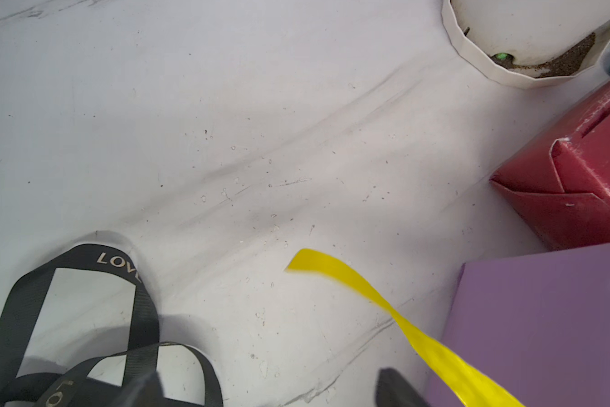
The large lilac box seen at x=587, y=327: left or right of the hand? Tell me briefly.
Hmm, right.
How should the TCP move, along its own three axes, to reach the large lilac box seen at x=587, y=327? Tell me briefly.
It's 5.7 inches right, 0.8 inches down and 1.6 inches forward.
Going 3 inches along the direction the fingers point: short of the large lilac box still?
Nope
